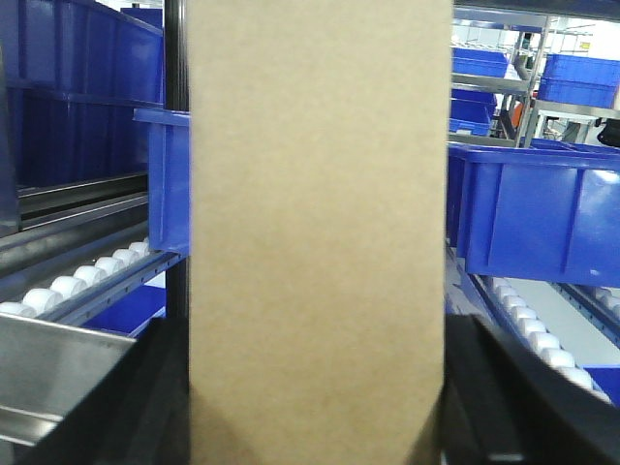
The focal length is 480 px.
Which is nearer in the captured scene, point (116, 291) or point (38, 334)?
point (38, 334)

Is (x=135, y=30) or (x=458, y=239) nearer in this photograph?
(x=458, y=239)

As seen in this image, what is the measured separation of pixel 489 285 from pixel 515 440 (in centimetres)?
62.4

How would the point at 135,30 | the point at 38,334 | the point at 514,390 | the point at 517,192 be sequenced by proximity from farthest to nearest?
the point at 135,30, the point at 517,192, the point at 38,334, the point at 514,390

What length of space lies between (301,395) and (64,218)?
61.0 cm

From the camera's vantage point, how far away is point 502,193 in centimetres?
66.3

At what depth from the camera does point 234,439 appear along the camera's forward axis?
91mm

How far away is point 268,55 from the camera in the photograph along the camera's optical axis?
0.09 m

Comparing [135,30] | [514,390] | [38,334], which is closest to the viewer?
[514,390]

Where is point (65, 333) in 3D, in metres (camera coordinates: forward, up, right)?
(0.337, -0.082, -0.171)

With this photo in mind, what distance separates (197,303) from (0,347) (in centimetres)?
32.9

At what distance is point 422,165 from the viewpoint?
0.09 m

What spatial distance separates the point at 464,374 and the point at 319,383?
0.03m

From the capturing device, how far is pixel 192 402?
3.57 inches

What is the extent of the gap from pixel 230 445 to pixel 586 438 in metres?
0.06

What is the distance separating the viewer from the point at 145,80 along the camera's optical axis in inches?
40.50

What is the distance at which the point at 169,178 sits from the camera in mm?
600

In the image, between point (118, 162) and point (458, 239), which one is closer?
point (458, 239)

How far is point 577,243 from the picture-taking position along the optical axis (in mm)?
662

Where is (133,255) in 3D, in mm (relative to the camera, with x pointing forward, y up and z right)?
(591, -48, -217)

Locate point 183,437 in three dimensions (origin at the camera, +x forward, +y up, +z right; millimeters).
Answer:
(87, -40, -23)

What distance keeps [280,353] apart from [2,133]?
516 mm

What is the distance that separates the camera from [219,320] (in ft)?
0.29
